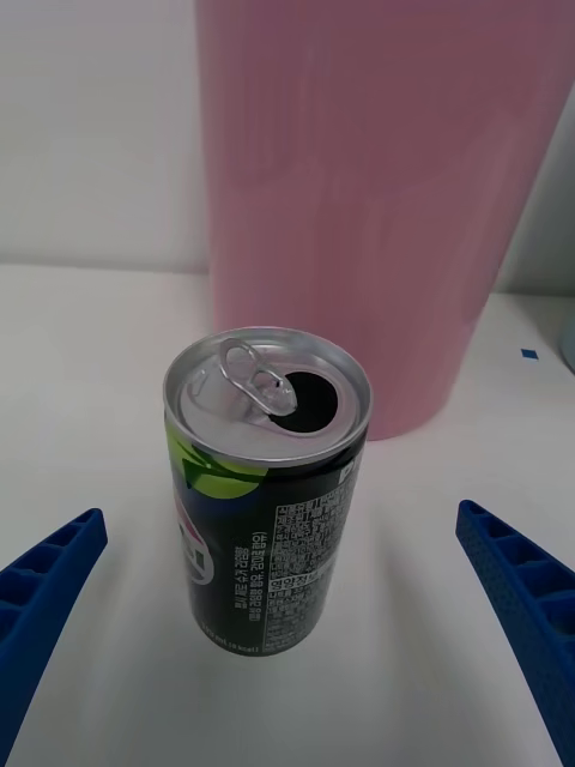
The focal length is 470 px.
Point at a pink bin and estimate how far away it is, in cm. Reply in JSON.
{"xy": [382, 185], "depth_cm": 16.9}
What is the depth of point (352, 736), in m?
0.145
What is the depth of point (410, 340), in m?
0.213
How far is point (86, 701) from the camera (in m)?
0.148
